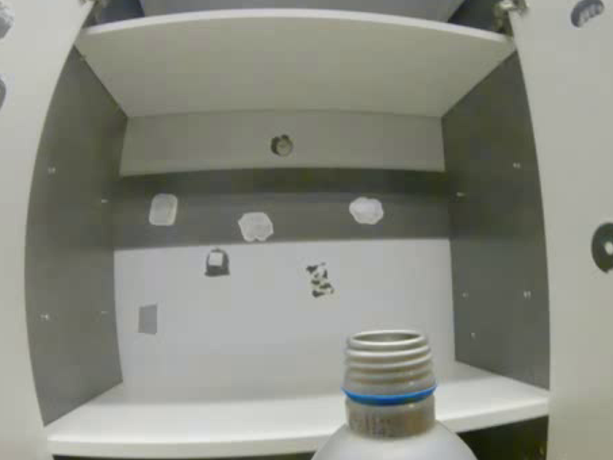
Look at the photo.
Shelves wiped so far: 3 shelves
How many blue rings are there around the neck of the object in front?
Just one
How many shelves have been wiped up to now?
So far, 3 shelves have been wiped.
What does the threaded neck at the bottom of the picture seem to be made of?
Silvery metal
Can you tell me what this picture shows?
It shows an open white and grey cabinet with patches stuck on its back panel, and the threaded neck of a silvery bottle-like container in the foreground.
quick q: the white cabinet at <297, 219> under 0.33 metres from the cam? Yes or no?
no
